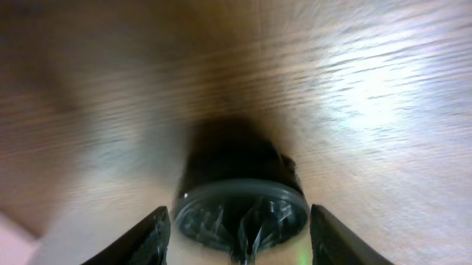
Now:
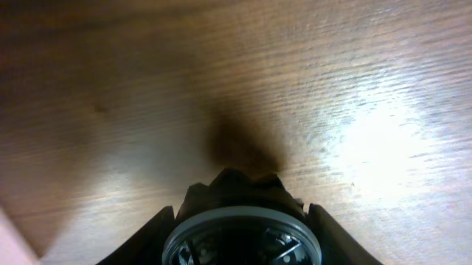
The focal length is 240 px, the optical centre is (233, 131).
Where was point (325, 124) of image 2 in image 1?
[328, 119]
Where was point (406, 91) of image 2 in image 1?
[423, 84]
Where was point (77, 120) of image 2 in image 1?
[45, 121]
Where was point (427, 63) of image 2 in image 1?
[457, 51]
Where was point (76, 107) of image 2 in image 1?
[41, 107]
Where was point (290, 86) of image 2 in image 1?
[291, 80]
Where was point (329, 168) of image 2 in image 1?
[331, 158]
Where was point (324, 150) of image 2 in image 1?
[325, 142]
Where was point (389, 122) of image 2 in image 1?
[400, 115]
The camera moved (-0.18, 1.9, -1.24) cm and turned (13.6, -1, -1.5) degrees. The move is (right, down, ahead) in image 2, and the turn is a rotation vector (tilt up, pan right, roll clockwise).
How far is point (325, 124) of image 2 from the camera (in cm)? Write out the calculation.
In image 1: (328, 119)
Lens distortion: small
Corrected for the turn = (328, 119) rotated by (-13.6, 1, 1.5) degrees = (334, 179)
Shift in y = 179 - 124 = 55 px
Pixels from centre = 179 - 131 = 48 px
Depth = (focal length * move down - pixels from centre * move ahead) / shift = (240 * 1.9 - 48 * (-1.24)) / 55 = (456 - (-59.52)) / 55 = 515.52 / 55 = 9.4 cm
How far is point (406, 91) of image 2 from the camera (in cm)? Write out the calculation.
In image 1: (423, 84)
Lens distortion: small
Corrected for the turn = (423, 84) rotated by (-13.6, 1, 1.5) degrees = (427, 146)
Shift in y = 146 - 91 = 55 px
Pixels from centre = 146 - 131 = 15 px
Depth = (focal length * move down - pixels from centre * move ahead) / shift = (240 * 1.9 - 15 * (-1.24)) / 55 = (456 - (-18.6)) / 55 = 474.6 / 55 = 8.6 cm
